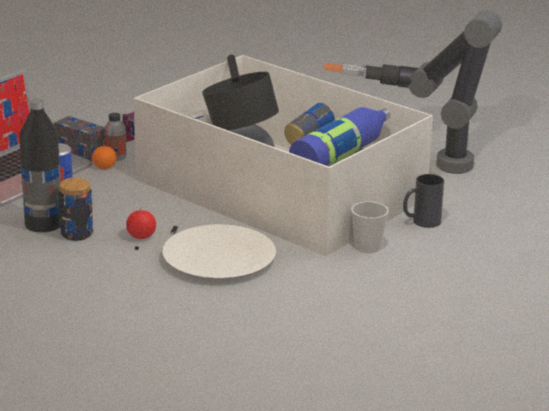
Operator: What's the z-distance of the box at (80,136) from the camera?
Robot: 12.4 ft
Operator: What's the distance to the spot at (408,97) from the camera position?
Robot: 13.9 ft
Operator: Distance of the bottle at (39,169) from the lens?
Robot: 11.0 ft
